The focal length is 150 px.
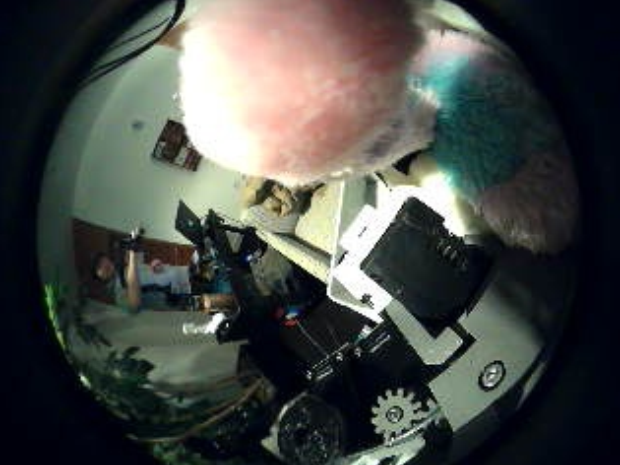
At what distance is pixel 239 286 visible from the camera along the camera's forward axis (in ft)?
2.368

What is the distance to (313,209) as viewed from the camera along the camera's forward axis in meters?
0.999

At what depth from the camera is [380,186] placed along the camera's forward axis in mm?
413

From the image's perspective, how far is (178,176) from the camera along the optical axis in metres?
1.466

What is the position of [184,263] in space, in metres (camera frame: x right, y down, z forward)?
(-1.890, 0.466, 1.779)

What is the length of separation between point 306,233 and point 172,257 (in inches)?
82.51

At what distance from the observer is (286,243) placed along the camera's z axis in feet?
2.968

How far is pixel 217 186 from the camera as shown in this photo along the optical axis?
191.0cm

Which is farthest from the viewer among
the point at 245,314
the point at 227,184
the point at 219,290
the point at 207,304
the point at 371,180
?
the point at 227,184

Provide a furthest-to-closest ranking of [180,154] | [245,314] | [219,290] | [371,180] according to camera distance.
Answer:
[180,154], [219,290], [245,314], [371,180]

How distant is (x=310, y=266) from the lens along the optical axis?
2.492ft

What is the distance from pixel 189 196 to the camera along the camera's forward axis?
5.471 ft

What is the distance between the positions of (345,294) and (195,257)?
1.277 metres

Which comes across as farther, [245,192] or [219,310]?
[245,192]

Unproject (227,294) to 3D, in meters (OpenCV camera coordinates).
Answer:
(-0.402, 0.304, 0.635)

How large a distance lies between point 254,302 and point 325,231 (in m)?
0.569

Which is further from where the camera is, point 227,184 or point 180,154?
point 227,184

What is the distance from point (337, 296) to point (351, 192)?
239 mm

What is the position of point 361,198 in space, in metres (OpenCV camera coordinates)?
(0.145, -0.097, 0.402)

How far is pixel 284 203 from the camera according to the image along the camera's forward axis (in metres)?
0.899

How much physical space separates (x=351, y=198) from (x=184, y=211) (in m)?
1.032

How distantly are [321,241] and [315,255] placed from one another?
11.1 centimetres

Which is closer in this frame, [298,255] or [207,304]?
[207,304]
